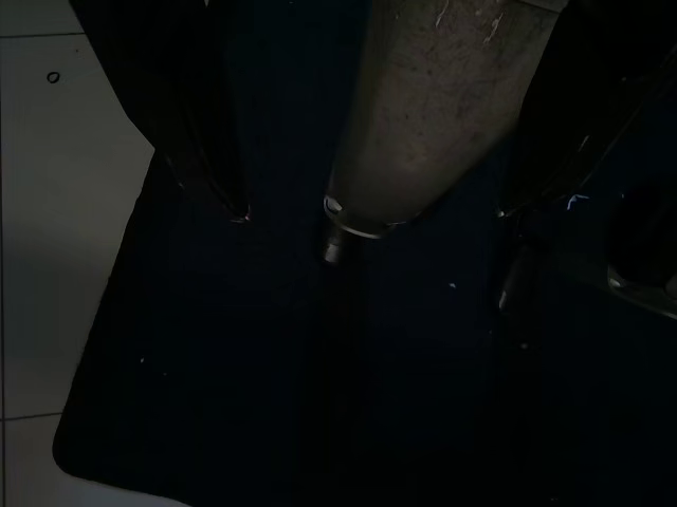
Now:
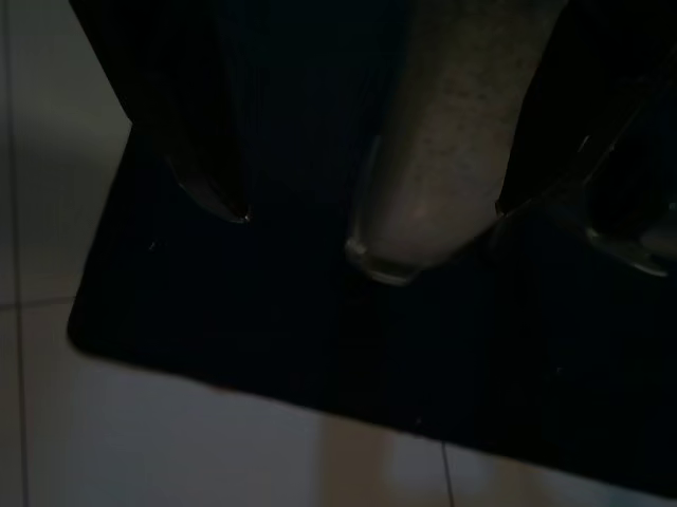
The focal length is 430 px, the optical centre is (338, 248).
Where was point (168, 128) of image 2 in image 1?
on the gripper
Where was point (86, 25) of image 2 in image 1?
on the gripper
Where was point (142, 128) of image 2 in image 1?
on the gripper
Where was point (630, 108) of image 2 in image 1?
on the gripper
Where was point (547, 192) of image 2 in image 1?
on the gripper
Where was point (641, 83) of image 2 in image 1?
on the gripper
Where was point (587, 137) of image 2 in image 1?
on the gripper
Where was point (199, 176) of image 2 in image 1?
on the gripper
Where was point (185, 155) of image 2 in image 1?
on the gripper
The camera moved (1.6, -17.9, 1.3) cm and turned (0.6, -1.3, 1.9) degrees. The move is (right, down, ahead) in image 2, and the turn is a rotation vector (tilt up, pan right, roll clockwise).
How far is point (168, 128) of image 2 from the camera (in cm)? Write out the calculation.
Match in image 1: it moves with the camera, so can't triangulate
Depth: about 7.1 cm
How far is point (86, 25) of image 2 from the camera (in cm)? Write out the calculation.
Match in image 1: it moves with the camera, so can't triangulate
Depth: about 5.8 cm
